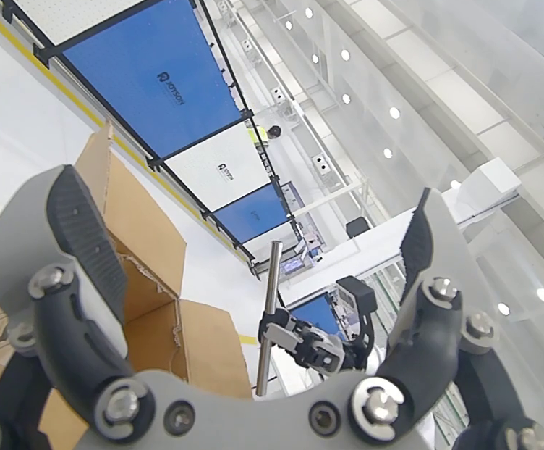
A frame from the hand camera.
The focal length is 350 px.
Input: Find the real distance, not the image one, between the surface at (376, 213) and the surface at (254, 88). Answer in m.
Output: 4.98
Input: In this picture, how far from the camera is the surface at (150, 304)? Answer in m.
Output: 0.61
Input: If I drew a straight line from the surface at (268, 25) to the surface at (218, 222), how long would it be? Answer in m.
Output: 8.59
